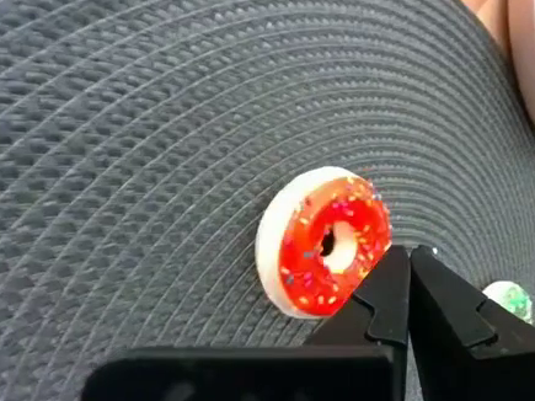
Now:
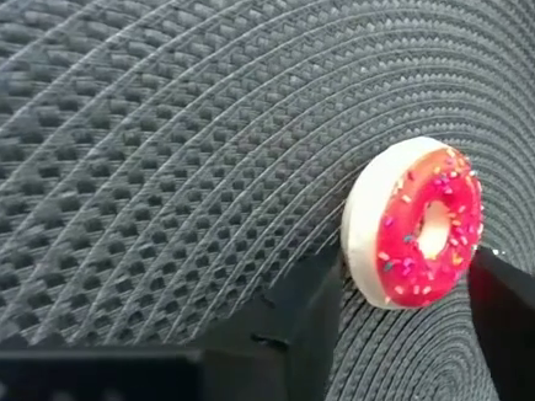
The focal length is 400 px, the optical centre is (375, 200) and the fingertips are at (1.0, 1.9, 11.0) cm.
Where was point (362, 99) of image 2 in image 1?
[298, 131]
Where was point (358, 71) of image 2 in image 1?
[294, 110]
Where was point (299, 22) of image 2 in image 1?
[241, 73]
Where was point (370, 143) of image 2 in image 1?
[307, 167]
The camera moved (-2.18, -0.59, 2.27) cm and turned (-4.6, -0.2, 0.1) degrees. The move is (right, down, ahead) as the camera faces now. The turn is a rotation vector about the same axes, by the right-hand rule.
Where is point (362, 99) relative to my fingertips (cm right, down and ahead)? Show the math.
Same point in image 1: (298, 131)
Lens distortion: small
Corrected for the turn = (298, 131) rotated by (4.6, 0.2, -0.1) degrees = (298, 98)
Disparity in x = 298 - 362 = -64 px
Pixels from centre = 298 - 375 = -77 px
Depth = (focal length * move right - pixels from centre * move ahead) / disparity = (400 * (-2.18) - (-77) * 2.27) / (-64) = (-872 - (-174.79)) / (-64) = -697.21 / (-64) = 10.9 cm
Right of the camera = (x - centre x) * depth / focal length = (362 - 375) * 10.9 / 400 = -0.4 cm
Down from the camera = (y - centre y) * depth / focal length = (99 - 200) * 10.9 / 400 = -2.8 cm
From the fingertips = (right, down, depth) - fingertips = (-0.4, -2.8, 10.9) - (1.0, 1.9, 11.0) = (-1.4, -4.7, -0.1) cm
Between the fingers? no
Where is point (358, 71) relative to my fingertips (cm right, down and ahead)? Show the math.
Same point in image 1: (294, 110)
Lens distortion: small
Corrected for the turn = (294, 110) rotated by (4.6, 0.2, -0.1) degrees = (294, 76)
Disparity in x = 294 - 358 = -64 px
Pixels from centre = 294 - 375 = -81 px
Depth = (focal length * move right - pixels from centre * move ahead) / disparity = (400 * (-2.18) - (-81) * 2.27) / (-64) = (-872 - (-183.87)) / (-64) = -688.13 / (-64) = 10.8 cm
Right of the camera = (x - centre x) * depth / focal length = (358 - 375) * 10.8 / 400 = -0.5 cm
Down from the camera = (y - centre y) * depth / focal length = (71 - 200) * 10.8 / 400 = -3.5 cm
From the fingertips = (right, down, depth) - fingertips = (-0.5, -3.5, 10.8) - (1.0, 1.9, 11.0) = (-1.5, -5.4, -0.2) cm
Between the fingers? no
